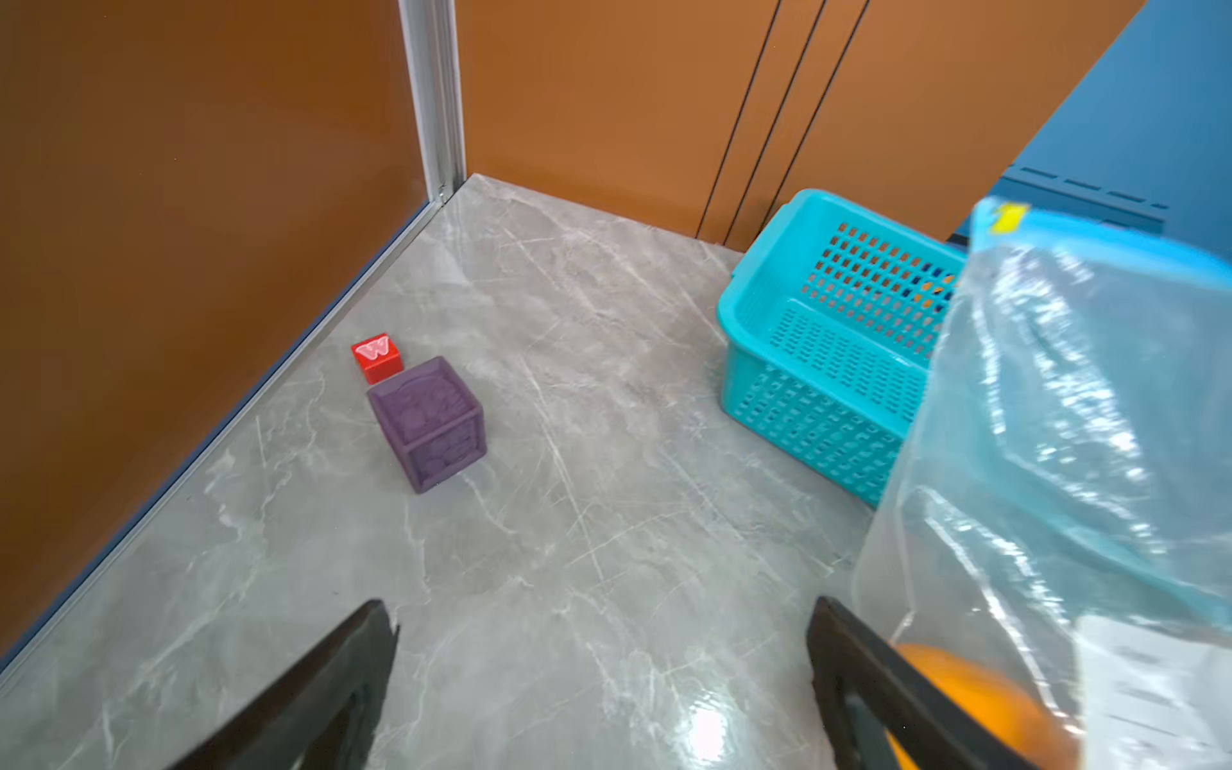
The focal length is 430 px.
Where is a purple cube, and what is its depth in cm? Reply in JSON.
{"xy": [430, 412], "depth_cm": 27.8}
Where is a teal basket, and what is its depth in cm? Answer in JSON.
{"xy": [836, 298], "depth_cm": 46.7}
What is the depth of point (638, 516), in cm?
31.3
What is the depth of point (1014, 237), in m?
0.149
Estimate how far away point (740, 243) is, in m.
0.564
